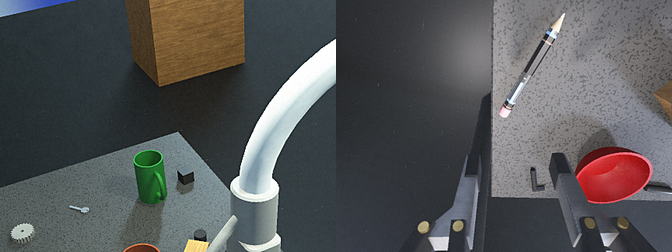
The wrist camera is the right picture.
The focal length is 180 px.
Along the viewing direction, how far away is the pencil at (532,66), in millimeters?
Its depth is about 174 mm.
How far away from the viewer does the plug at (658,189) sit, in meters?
Estimated at 0.271 m.
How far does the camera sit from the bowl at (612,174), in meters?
It's 0.257 m away.
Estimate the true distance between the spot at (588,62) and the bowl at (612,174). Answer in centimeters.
That's roughly 16.5 cm.
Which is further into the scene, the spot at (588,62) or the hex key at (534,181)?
Farther: the hex key at (534,181)
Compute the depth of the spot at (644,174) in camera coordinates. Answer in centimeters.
22.6 cm.
